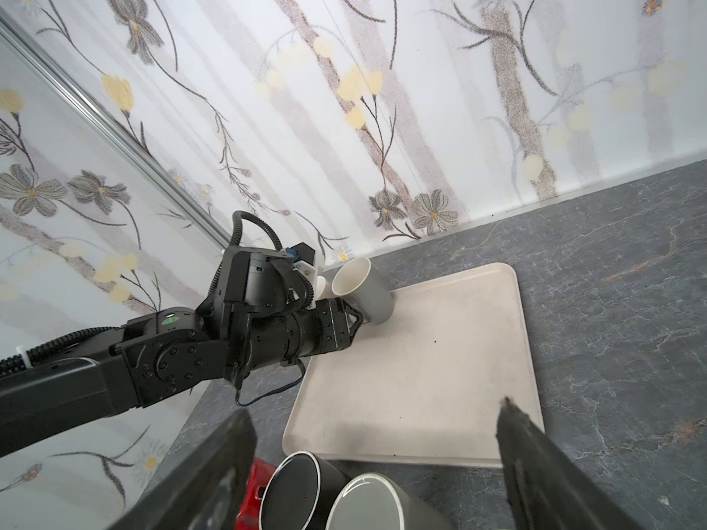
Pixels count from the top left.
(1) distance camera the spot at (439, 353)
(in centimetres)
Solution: 43.6 centimeters
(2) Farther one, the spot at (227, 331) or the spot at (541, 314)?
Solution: The spot at (541, 314)
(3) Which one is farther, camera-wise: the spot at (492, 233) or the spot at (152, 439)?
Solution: The spot at (152, 439)
